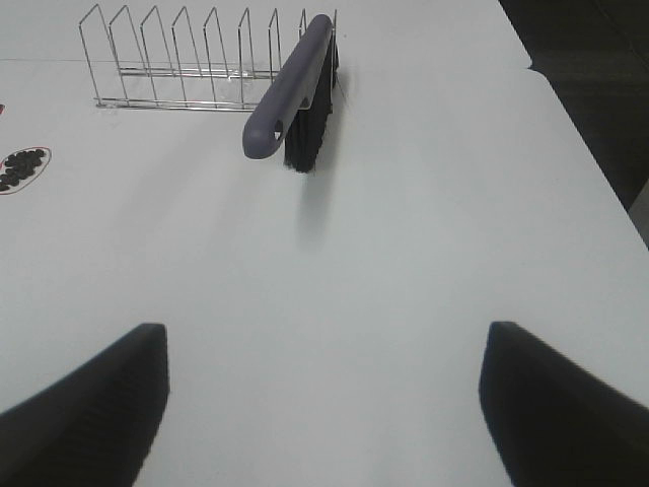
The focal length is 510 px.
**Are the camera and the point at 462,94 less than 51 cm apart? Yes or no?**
No.

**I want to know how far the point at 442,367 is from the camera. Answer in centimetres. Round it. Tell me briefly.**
The camera depth at the point at 442,367 is 39 cm.

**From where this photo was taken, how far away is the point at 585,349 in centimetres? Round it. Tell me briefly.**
The point at 585,349 is at a depth of 40 cm.

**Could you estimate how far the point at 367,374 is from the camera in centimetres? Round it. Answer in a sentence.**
The z-distance from the camera to the point at 367,374 is 39 cm.

